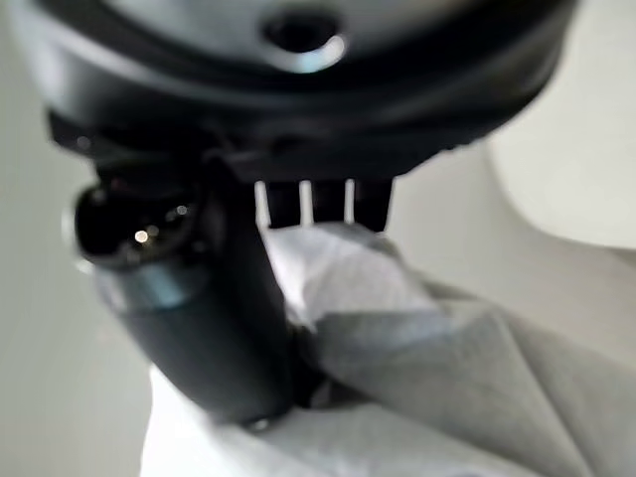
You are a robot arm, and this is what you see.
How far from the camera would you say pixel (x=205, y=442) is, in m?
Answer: Pixel (x=205, y=442) sits about 0.076 metres away.
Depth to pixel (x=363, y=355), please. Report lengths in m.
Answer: Pixel (x=363, y=355) sits about 0.086 metres away.
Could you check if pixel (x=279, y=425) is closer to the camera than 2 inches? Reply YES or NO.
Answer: NO
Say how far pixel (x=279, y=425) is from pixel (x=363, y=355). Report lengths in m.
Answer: 0.029 metres
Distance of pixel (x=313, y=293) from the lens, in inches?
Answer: It's 3.5 inches away.
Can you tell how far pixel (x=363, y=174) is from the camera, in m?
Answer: 0.078 metres.
